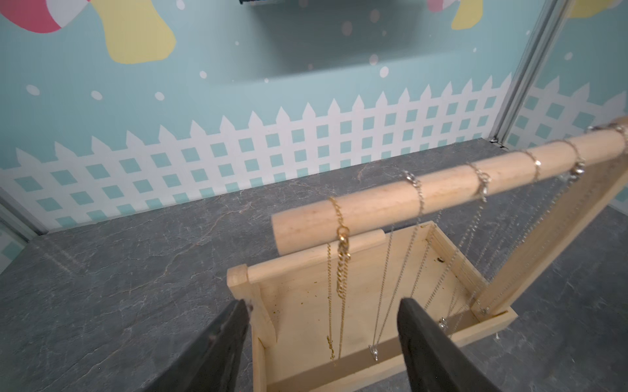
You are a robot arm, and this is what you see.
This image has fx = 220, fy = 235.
- In the wrist-mounted camera's frame, is an up or a down shift needed to point at the dowel rail seen at 304,226?
- Up
- Move the jaws to point at the jewelry display stand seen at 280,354: how far each way?
- 5 cm to the left, 20 cm down
- How far should the end effector advance along its axis to be level with the jewelry display stand?
- 9 cm
